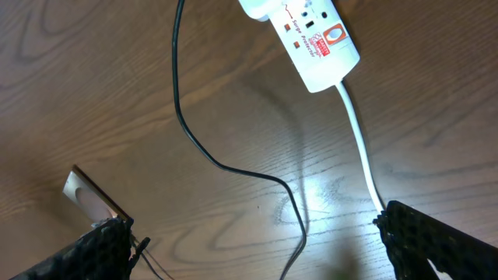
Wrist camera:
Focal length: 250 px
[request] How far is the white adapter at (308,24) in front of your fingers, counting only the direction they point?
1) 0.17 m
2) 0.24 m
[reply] 2) 0.24 m
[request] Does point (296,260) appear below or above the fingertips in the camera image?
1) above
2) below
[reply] 2) below
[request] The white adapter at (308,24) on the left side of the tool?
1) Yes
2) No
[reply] 2) No
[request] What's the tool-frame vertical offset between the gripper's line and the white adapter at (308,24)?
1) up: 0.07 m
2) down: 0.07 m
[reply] 1) up: 0.07 m
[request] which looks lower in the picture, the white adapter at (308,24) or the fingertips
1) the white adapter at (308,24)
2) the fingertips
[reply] 2) the fingertips
